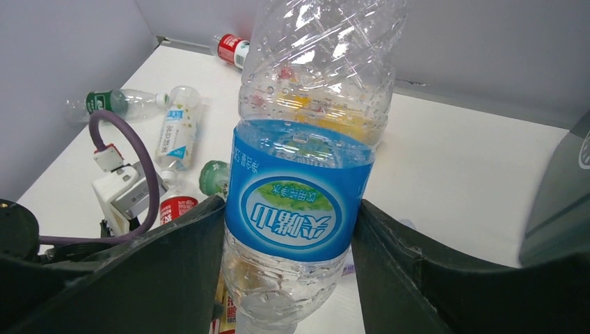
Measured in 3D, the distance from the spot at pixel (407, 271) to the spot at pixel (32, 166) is 79.7 centimeters.
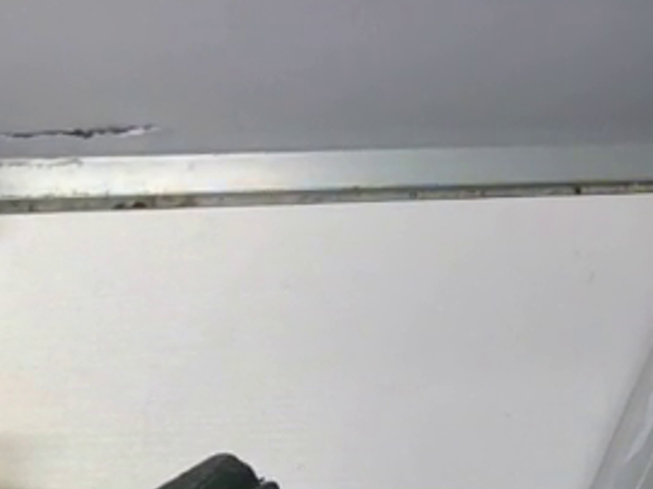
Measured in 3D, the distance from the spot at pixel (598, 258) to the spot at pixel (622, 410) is 7.5 centimeters.
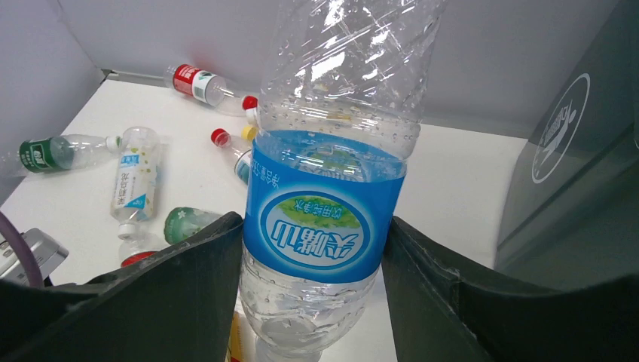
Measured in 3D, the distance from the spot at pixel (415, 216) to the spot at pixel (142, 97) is 63.6 centimeters.
